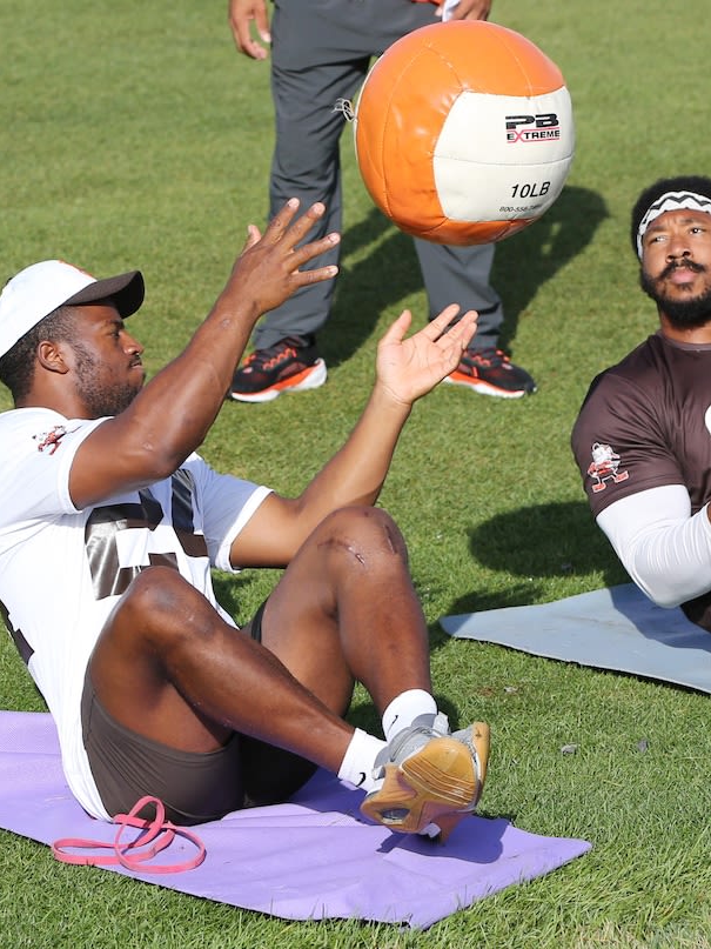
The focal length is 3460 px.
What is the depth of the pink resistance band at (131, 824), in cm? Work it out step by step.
Edges: (52, 842), (204, 861)
Physical size ≈ 37.5 cm
Size in the image = sqrt((204 - 52)^2 + (861 - 842)^2) = 153 px
Distance from the camera = focal length * physical size / size in the image = 3460 * 37.5 / 153 = 848.0 cm
